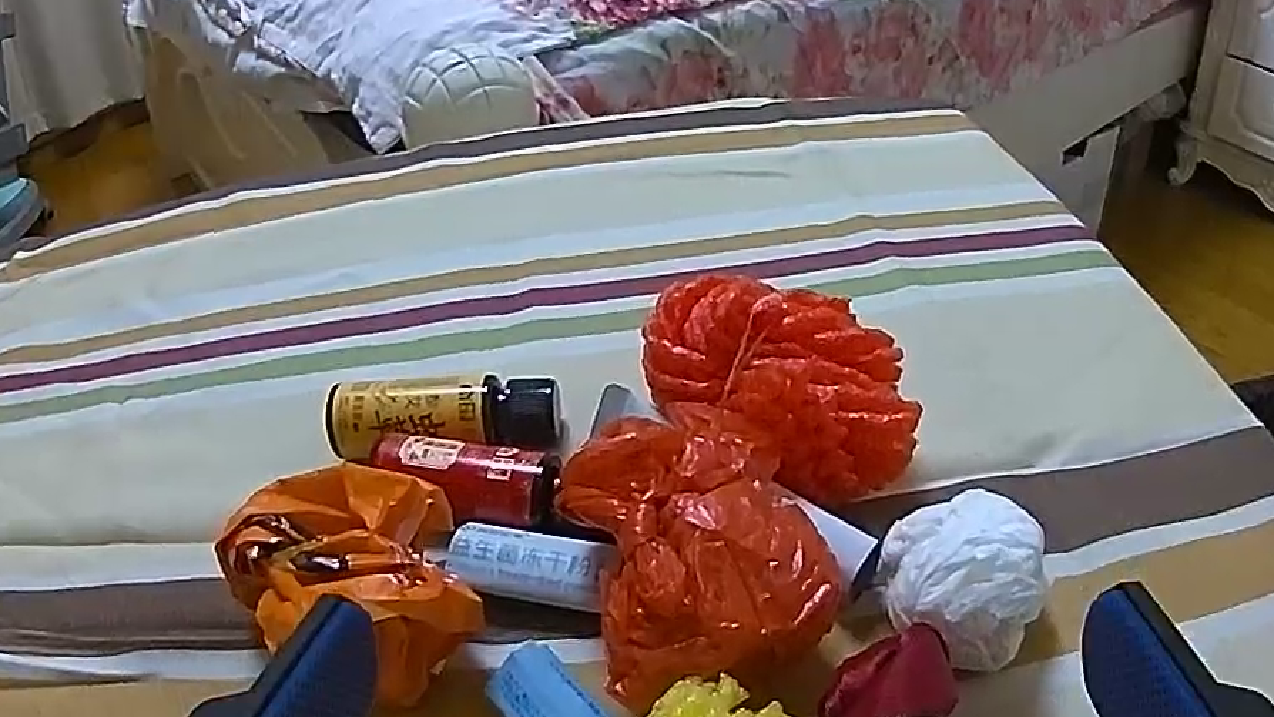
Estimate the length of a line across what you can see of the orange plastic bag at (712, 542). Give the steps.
Real span ≈ 4.3 cm
Endpoints: (610, 573), (805, 515)
Apparent span = √((805 - 610)² + (573 - 515)²) = 203 px
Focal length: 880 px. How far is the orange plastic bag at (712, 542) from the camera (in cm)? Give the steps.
Distance = focal length × real span / apparent span = 880 × 4.3 / 203 = 18.6 cm
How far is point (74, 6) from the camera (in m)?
1.937
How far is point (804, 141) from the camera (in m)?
0.414
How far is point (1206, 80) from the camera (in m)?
1.576
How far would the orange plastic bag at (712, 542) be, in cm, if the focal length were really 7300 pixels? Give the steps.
Distance = focal length × real span / apparent span = 7300 × 4.3 / 203 = 154.6 cm
